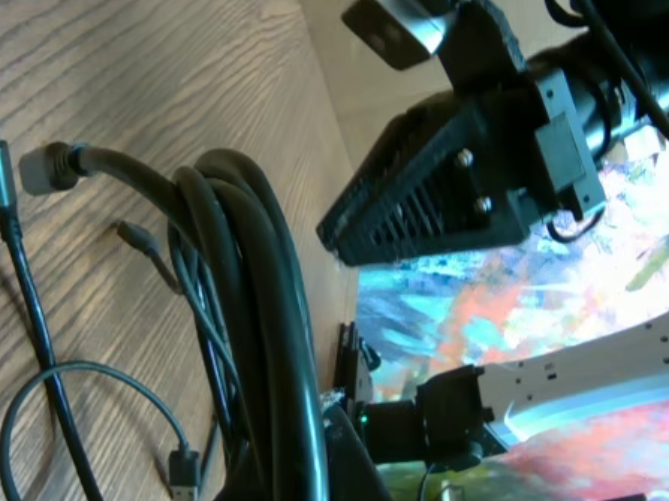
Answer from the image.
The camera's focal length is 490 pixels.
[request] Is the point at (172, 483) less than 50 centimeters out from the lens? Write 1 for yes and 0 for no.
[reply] 1
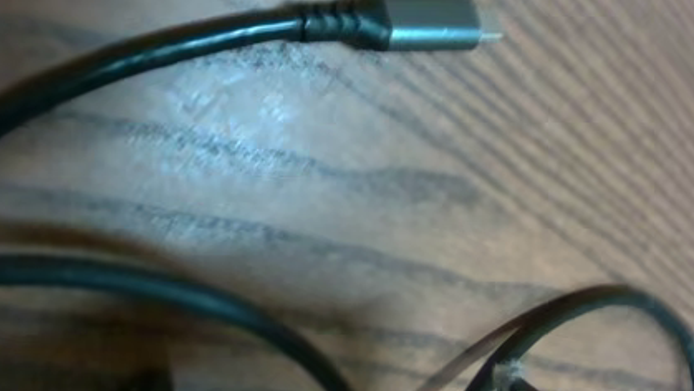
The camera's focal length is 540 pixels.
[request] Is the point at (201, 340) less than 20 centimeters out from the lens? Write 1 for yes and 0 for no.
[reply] 1
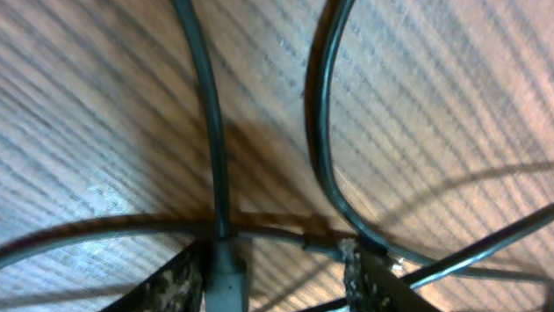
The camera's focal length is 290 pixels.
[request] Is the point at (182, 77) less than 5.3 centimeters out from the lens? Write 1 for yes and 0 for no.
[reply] 0
